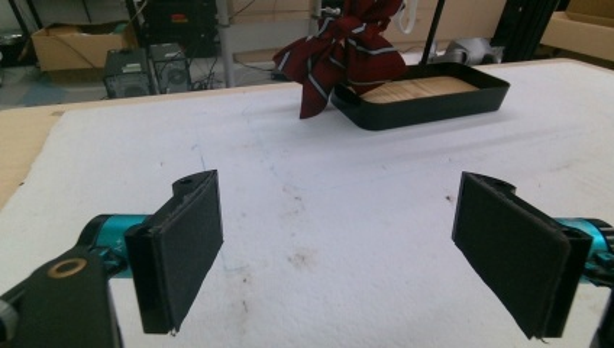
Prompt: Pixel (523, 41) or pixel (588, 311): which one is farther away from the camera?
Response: pixel (523, 41)

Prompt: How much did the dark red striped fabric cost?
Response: Can't tell from the photo.

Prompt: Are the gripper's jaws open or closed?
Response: The gripper's jaws are wide open.

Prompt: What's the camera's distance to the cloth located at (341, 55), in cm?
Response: about 30.8 centimetres

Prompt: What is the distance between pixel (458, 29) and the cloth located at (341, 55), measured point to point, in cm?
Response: about 328.0 centimetres

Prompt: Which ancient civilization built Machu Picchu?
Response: Machu Picchu was built by the Inca civilization.

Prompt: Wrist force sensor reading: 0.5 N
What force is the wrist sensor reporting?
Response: 0.5 N

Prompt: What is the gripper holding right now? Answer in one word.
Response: Nothing

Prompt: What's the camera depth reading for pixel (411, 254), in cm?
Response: about 19.4 centimetres

